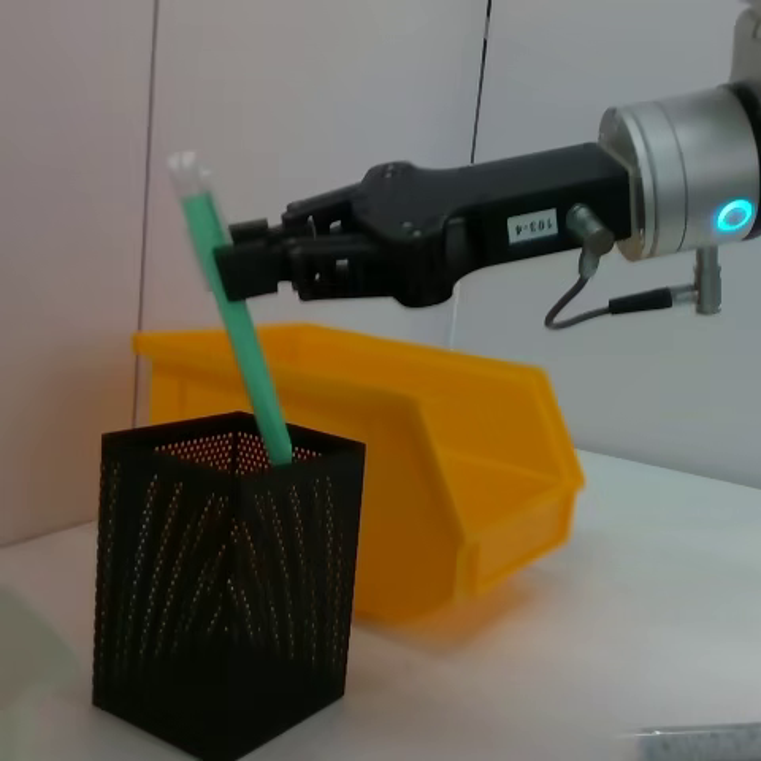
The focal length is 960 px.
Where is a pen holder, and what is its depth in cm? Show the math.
Position in the image: (224, 590)
Edges: (98, 581), (353, 593)
Size in pixels = √((353 - 98)² + (593 - 581)²) = 255 px
Actual size ≈ 9.5 cm
Distance = focal length × actual size / size in pixels = 960 × 9.5 / 255 = 35.8 cm
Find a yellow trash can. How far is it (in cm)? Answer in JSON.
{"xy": [473, 484], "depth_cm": 56.7}
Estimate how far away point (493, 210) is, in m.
0.334
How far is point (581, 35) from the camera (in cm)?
85.3
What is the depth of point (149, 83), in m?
0.551
